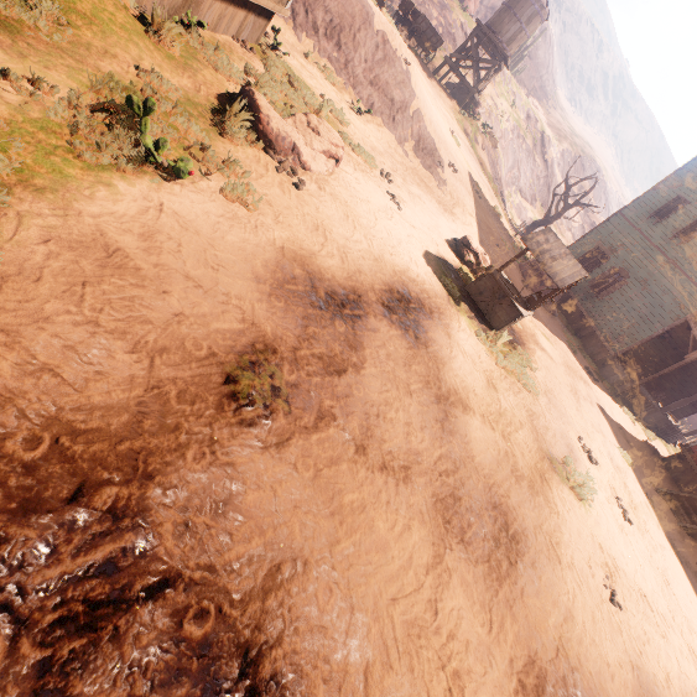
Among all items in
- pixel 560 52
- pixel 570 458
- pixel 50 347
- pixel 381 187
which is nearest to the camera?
pixel 50 347

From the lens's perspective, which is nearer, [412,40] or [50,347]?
[50,347]

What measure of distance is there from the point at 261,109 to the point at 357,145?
17.1ft

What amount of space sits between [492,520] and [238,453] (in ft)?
11.8

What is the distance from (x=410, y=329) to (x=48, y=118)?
5202 millimetres

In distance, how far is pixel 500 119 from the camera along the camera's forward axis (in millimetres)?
36675

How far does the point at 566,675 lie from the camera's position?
4.22m

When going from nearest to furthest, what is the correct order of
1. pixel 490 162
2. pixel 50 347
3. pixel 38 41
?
pixel 50 347 < pixel 38 41 < pixel 490 162

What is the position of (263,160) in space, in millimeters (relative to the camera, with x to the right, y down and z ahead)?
(-1396, -3050, 6429)

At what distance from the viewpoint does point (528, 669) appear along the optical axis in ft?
12.7

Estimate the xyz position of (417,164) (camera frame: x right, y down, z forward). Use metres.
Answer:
(2.65, -7.11, 15.46)

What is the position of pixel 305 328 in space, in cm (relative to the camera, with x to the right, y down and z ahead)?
(-51, -23, 462)

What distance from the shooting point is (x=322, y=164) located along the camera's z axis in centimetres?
817

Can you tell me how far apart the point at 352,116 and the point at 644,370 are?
17.8 meters

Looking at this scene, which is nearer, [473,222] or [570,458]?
[570,458]

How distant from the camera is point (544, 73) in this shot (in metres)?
63.6

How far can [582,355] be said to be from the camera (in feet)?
61.0

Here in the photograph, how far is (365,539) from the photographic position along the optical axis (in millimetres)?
3461

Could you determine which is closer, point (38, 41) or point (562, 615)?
point (38, 41)

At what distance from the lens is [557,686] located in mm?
4026

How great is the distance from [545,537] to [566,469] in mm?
2695

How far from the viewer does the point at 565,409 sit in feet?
34.4

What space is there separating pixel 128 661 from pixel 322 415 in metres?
2.38
